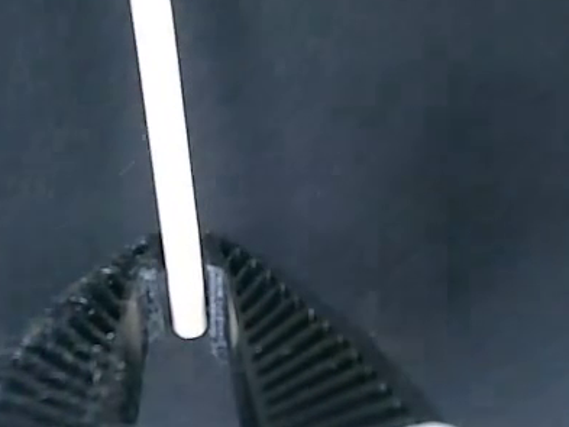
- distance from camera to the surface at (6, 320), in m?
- Looks like 0.170 m.
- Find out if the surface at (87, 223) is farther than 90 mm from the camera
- yep
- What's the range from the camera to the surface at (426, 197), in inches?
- About 6.7 in from the camera.
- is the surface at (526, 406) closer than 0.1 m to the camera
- nope
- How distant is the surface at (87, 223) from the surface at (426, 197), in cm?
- I get 8.5 cm.
